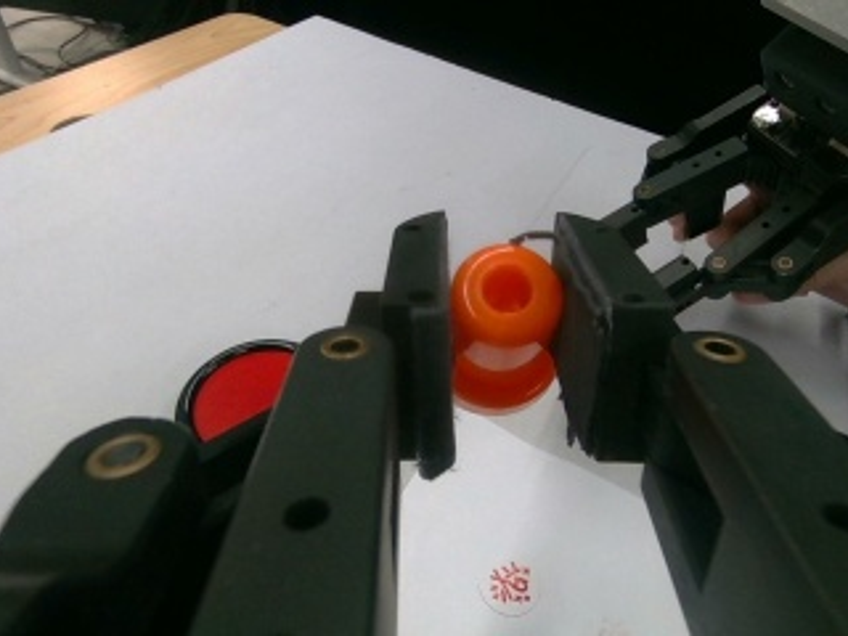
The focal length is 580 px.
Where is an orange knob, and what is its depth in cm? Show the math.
Pixel: (504, 295)
Endpoints: (506, 245), (506, 412)
Apparent span = 412 - 245 = 167 px
Real span: about 3.0 cm
Depth = focal length * real span / apparent span = 580 * 3.0 / 167 = 10.4 cm
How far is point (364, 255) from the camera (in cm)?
32.7
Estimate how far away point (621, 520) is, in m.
0.237
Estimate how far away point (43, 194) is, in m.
0.321
